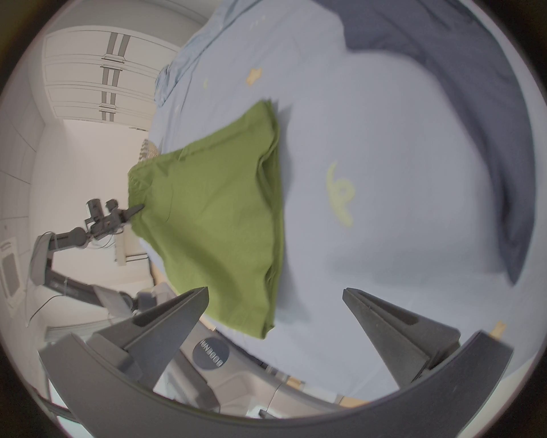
Behind the spot at pixel (293,233), at a greater camera distance, sits the spot at pixel (142,266), by 2295 millimetres.
Behind the spot at pixel (220,203), at a greater camera distance, sits the spot at pixel (207,133), by 59 millimetres.
Behind the spot at pixel (303,217), at a greater camera distance, sits the spot at pixel (164,123), by 375 millimetres.
From where the picture was taken, the spot at pixel (289,167) is about 143 millimetres away.
